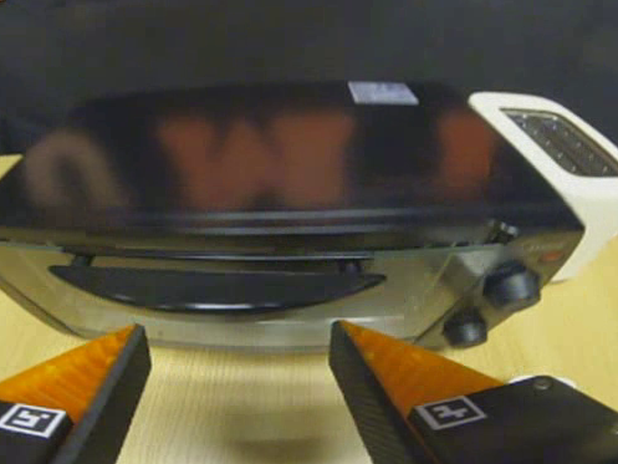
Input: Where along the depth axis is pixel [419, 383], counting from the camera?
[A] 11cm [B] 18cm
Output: A
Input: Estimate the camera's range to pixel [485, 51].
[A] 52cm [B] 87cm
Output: A
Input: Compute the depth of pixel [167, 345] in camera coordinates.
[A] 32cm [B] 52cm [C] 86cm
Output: A
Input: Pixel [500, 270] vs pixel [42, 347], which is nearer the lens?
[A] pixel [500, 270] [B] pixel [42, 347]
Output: A
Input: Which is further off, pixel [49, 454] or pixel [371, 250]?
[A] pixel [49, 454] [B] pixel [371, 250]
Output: B
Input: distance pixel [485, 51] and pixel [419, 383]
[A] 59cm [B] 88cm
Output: A
